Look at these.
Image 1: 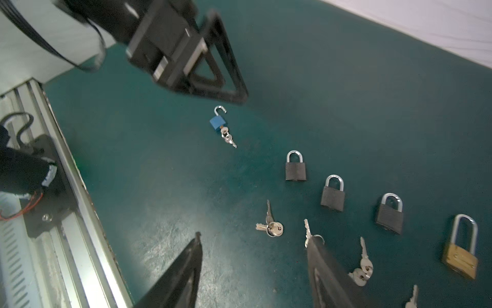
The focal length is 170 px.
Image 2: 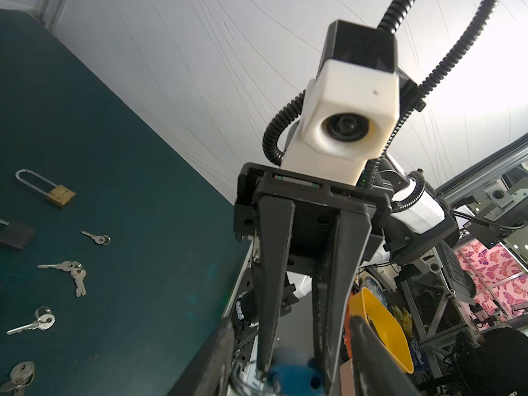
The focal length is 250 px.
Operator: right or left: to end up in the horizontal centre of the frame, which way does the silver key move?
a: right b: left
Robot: a
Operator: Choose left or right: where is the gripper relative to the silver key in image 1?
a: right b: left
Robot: b
